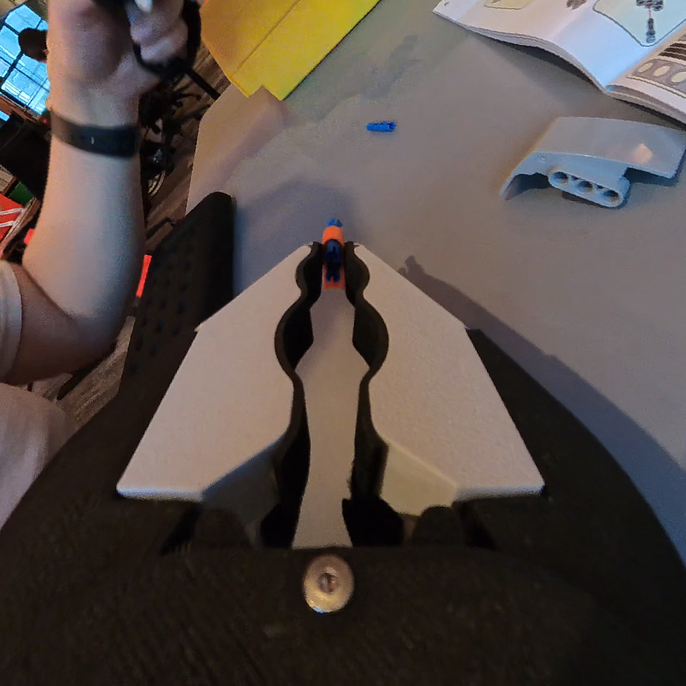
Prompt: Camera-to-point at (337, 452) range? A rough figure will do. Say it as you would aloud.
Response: Seven inches.

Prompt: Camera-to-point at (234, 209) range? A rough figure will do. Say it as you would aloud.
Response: Fourteen inches.

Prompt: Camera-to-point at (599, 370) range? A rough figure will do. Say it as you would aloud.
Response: Five inches.

